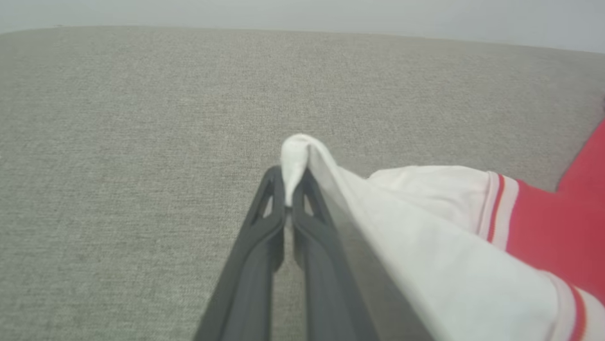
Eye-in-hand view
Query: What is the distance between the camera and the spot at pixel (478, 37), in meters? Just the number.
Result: 0.588
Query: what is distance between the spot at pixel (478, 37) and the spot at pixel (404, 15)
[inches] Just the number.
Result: 6.4
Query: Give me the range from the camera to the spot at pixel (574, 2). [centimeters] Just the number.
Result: 55.0
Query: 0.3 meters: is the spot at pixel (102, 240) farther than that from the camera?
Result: no
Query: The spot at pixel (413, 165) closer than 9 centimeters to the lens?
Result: no
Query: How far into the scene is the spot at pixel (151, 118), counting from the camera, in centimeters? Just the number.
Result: 23.0
